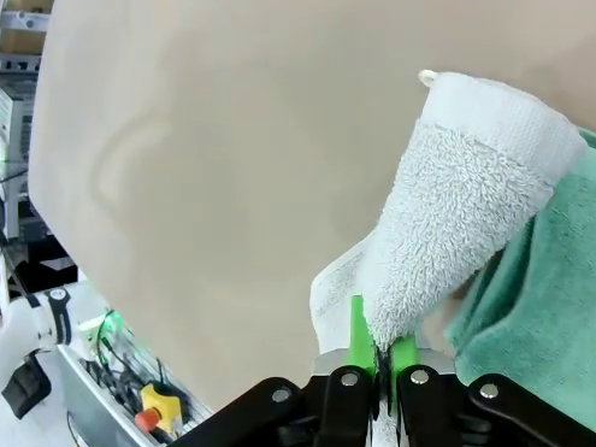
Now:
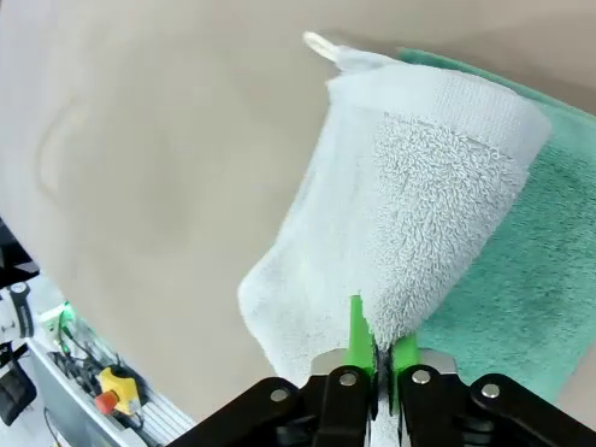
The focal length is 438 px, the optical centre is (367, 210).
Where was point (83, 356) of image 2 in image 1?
[121, 368]
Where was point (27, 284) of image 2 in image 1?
[66, 291]
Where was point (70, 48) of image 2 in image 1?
[146, 58]
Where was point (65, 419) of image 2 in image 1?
[90, 425]
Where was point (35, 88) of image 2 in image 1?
[98, 94]
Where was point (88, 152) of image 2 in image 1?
[164, 171]
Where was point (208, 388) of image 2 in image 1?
hidden
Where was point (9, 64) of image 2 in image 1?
[65, 64]
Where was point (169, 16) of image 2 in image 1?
[277, 41]
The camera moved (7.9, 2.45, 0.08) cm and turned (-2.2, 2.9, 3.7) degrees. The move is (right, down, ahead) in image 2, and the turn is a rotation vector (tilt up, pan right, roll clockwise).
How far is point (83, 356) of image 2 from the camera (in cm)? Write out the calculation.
Match in image 1: (121, 368)
Lens distortion: too large to triangulate
Estimated depth ≈ 81.2 cm
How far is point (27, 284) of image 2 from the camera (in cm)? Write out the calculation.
Match in image 1: (66, 291)
Lens distortion: too large to triangulate
Estimated depth ≈ 75.4 cm
